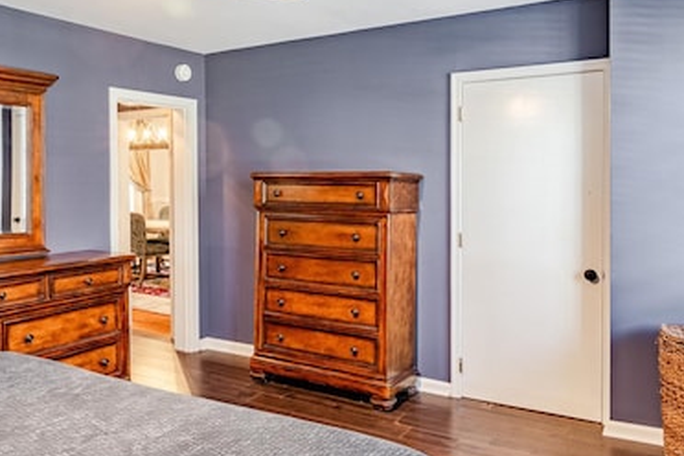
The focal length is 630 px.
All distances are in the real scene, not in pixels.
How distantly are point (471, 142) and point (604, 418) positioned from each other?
69.3 inches

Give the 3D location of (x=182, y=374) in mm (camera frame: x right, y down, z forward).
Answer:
(-1142, 1039, 4513)

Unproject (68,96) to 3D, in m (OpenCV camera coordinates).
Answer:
(-1.80, -0.87, 4.01)

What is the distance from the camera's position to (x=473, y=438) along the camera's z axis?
351 cm

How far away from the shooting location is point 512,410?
13.0 ft

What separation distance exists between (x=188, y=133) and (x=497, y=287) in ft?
8.81

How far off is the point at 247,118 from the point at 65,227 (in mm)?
1632

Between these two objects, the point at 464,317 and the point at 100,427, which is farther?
the point at 464,317

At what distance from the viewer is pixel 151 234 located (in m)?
8.56

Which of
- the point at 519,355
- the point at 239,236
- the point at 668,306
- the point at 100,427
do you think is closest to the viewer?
the point at 100,427

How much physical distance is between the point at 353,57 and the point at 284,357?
6.98ft

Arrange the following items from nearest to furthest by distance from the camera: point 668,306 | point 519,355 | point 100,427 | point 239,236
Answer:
point 100,427 → point 668,306 → point 519,355 → point 239,236

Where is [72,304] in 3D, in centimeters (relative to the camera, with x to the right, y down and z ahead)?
(-154, 43, 354)

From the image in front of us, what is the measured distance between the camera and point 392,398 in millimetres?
3912

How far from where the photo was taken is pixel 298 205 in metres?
4.14

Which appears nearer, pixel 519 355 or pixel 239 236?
pixel 519 355

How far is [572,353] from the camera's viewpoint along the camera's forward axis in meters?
3.81

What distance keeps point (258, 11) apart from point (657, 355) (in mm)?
2959

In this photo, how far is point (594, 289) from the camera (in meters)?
3.72

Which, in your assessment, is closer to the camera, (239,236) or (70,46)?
(70,46)

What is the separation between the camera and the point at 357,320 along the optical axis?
13.1ft

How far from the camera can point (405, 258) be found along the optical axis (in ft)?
13.4

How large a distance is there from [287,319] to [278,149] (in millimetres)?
1346
